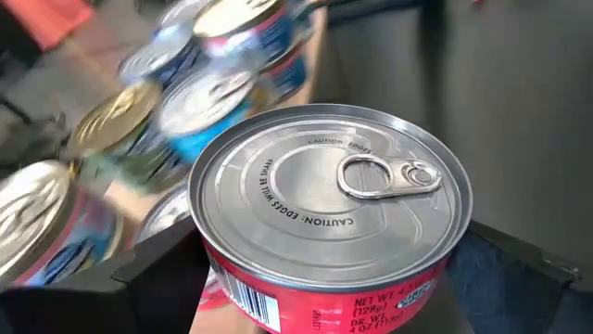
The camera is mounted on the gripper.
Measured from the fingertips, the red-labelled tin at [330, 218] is 2.7 cm away.
